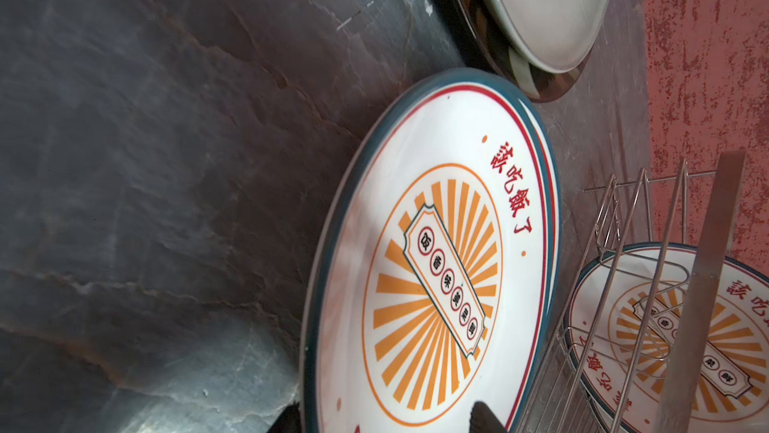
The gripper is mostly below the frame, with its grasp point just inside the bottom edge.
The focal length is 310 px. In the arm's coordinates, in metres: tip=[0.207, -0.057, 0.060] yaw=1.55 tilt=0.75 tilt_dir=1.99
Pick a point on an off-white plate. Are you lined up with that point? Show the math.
Off-white plate: pixel (546, 7)
Spot straight below the gripper: (334, 381)
Offset right in the image ≈ 0.168 m
Offset up in the image ≈ 0.175 m
Image right, in the arm's axes = (cos(yaw), sin(yaw)) = (cos(1.55), sin(1.55)) = (0.021, 1.000)
Image up, in the arm's axes = (-sin(yaw), cos(yaw)) = (-1.000, 0.021)
Move = offset right * image right + offset up * image up = 0.168 * (0.021, 1.000) + 0.175 * (-1.000, 0.021) = (-0.171, 0.172) m
Goal = tip + move = (0.207, -0.057) + (-0.171, 0.172) = (0.036, 0.115) m
Length of the move = sqrt((-0.171)^2 + 0.172^2) = 0.243 m
Lined up (within 0.02 m)? 0.243 >= 0.02, so no
